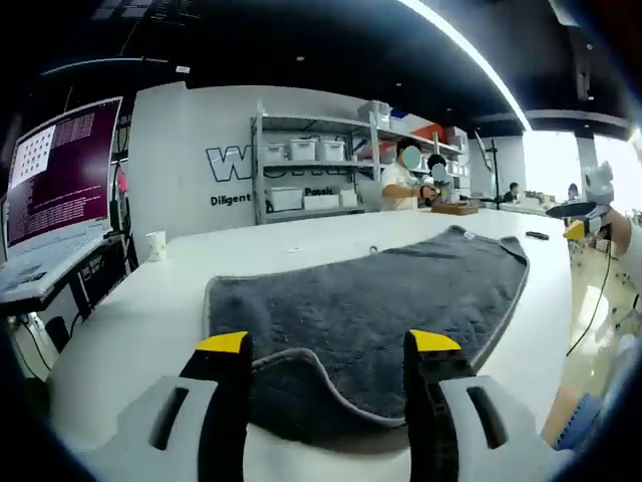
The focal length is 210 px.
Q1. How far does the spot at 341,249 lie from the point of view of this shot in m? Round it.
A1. 0.5 meters

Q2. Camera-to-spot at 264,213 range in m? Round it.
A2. 2.1 meters

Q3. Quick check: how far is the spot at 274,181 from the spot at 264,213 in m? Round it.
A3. 0.8 meters

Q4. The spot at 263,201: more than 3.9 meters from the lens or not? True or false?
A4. False

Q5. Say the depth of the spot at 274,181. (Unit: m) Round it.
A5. 2.7 meters

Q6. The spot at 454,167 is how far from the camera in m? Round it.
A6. 3.5 meters

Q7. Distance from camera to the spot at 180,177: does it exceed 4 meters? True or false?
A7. False

